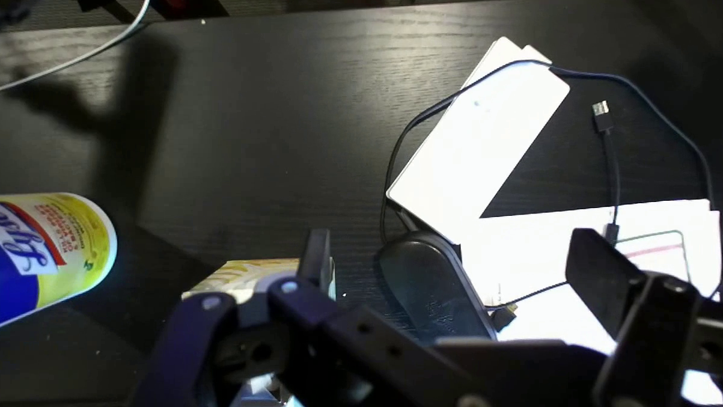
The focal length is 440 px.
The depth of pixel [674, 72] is 0.481 meters.
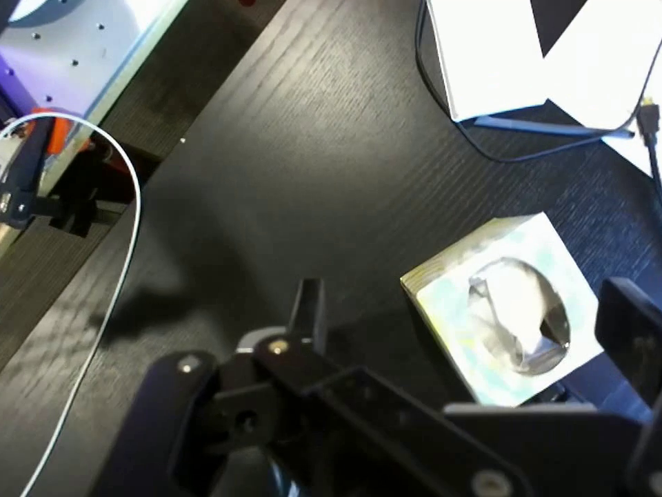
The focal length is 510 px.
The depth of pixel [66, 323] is 0.518 meters.
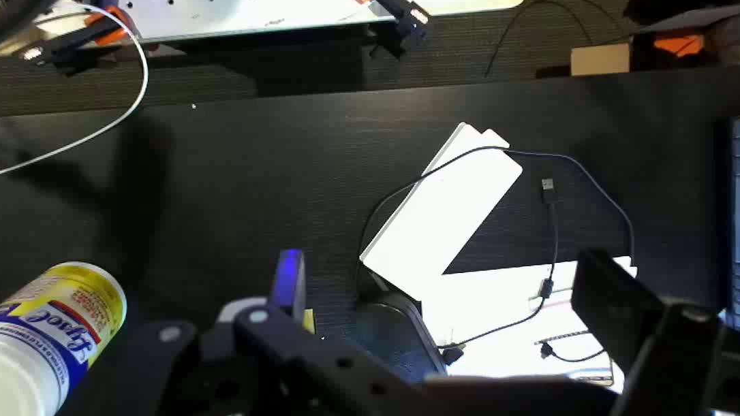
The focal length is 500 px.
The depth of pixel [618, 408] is 0.081 meters.
